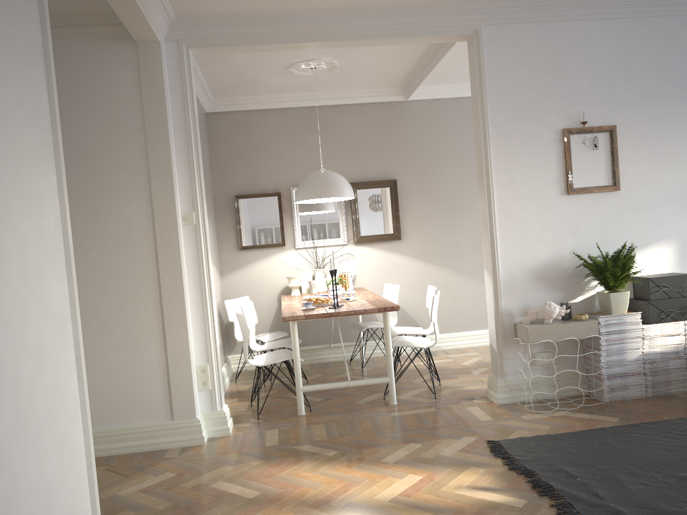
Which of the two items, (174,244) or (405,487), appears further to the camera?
(174,244)

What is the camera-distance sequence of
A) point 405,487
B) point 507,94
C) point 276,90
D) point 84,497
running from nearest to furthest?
point 84,497 → point 405,487 → point 507,94 → point 276,90

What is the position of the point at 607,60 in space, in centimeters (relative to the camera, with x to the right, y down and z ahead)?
(189, -148, 426)

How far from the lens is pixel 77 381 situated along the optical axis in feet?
5.96

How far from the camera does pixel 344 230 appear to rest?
20.4 feet

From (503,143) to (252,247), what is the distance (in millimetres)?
2906

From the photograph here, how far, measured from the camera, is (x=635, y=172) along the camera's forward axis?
431 cm

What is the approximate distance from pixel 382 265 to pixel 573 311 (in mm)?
2380

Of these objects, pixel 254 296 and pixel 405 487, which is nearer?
pixel 405 487

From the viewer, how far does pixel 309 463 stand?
3.40m

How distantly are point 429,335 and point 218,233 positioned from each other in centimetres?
247

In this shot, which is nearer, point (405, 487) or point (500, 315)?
point (405, 487)

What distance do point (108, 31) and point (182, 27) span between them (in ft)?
1.52

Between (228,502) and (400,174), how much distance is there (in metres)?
4.13

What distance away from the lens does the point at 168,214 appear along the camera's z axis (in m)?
3.84

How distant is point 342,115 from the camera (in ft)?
20.3

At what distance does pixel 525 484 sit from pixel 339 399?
6.75 ft

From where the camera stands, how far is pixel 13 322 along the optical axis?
4.69 ft

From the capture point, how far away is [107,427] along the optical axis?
3851mm

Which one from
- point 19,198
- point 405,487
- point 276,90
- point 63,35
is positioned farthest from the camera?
point 276,90

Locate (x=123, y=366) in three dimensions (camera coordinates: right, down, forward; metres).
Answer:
(-1.43, 0.64, 3.85)

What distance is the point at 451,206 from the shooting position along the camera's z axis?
635cm

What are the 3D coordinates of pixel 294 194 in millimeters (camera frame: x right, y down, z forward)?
(-509, -752, 6144)
